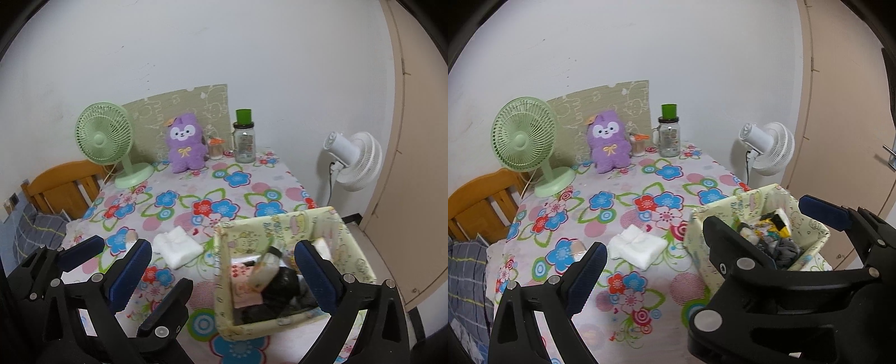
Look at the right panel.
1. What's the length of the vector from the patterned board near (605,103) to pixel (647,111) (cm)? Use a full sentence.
A straight line from the patterned board near (605,103) to pixel (647,111) would be 17.1 centimetres long.
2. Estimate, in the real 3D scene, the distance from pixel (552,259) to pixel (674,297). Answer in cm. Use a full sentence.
A straight line from pixel (552,259) to pixel (674,297) would be 25.6 centimetres long.
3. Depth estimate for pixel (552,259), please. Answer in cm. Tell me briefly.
The depth at pixel (552,259) is 27.4 centimetres.
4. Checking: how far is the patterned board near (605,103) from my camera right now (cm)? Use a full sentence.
The patterned board near (605,103) lies at roughly 53.1 centimetres from the camera.
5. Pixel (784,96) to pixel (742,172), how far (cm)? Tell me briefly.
The distance from pixel (784,96) to pixel (742,172) is 60.2 centimetres.
